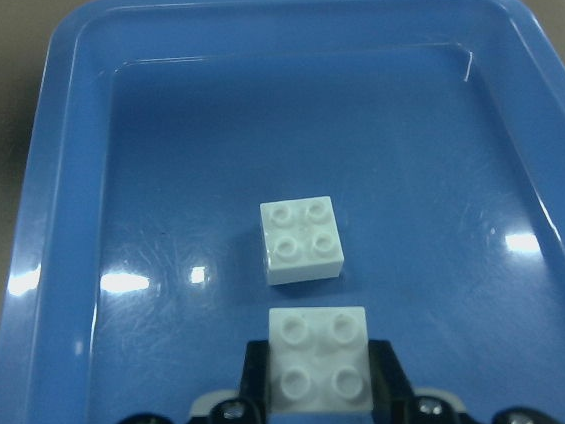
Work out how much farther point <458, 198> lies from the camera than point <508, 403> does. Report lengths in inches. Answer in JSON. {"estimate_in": 1.8}
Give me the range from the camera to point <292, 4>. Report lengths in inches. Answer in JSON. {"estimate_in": 10.2}
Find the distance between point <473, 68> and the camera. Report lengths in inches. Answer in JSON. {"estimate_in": 11.0}
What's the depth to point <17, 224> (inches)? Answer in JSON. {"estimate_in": 7.2}
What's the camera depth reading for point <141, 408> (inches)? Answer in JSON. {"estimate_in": 7.1}
